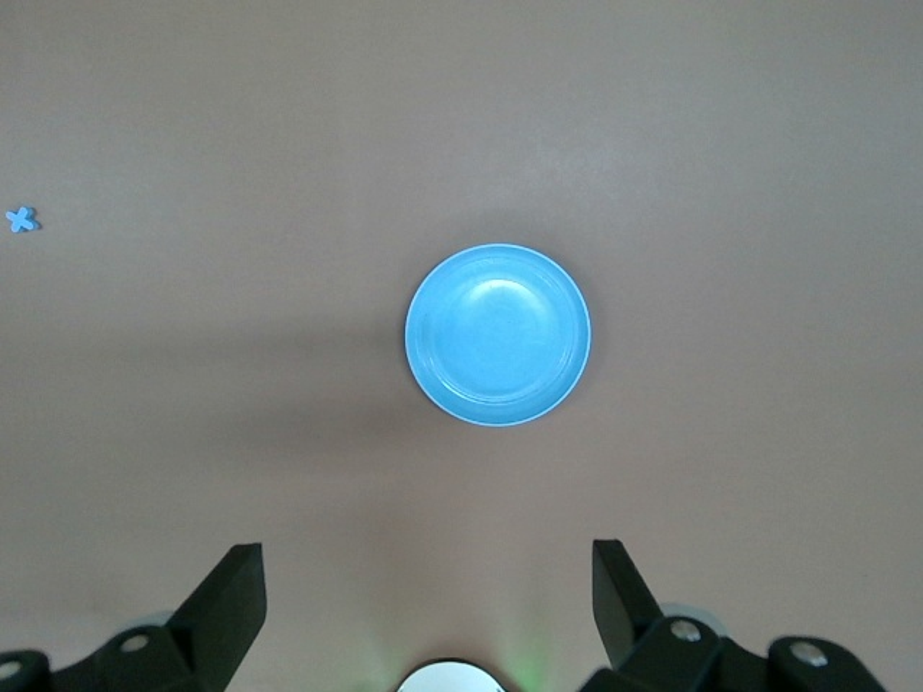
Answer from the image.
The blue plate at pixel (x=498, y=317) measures 19.7 cm across.
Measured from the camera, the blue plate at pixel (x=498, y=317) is 60.8 cm away.
